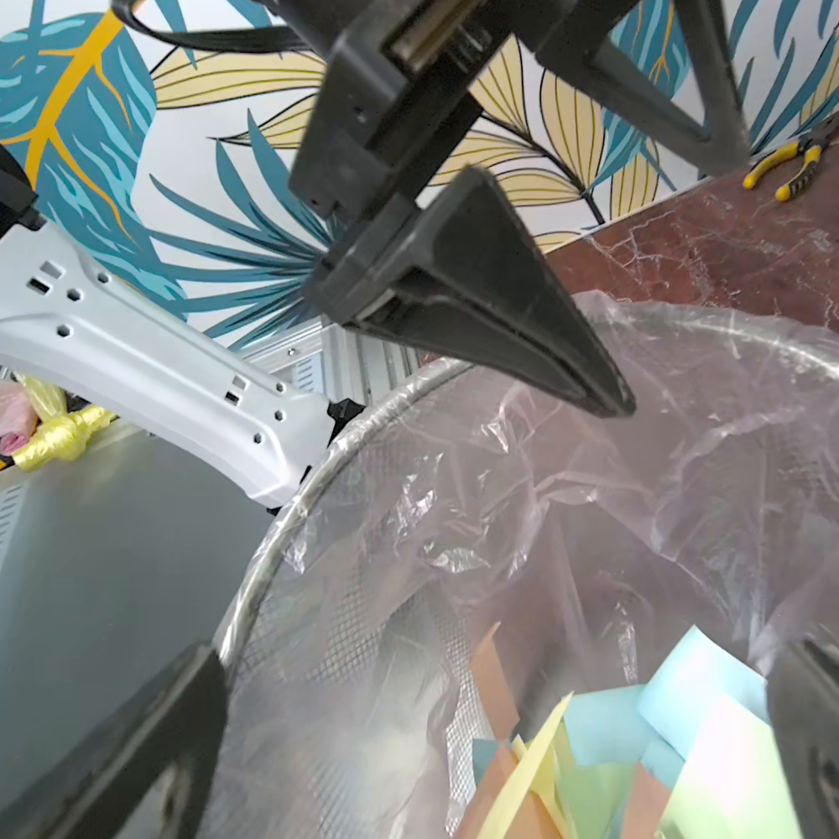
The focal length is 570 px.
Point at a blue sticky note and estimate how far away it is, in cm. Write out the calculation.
Pixel: (701, 671)
Endpoints: (673, 747), (740, 661)
Span in pixels = √((740 - 673)² + (747 - 661)²) = 109 px
Real span ≈ 5.1 cm
Depth = focal length × real span / span in pixels = 570 × 5.1 / 109 = 26.7 cm
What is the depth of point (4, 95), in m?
0.480
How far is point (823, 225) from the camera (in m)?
0.561
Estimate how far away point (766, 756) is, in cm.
24.0
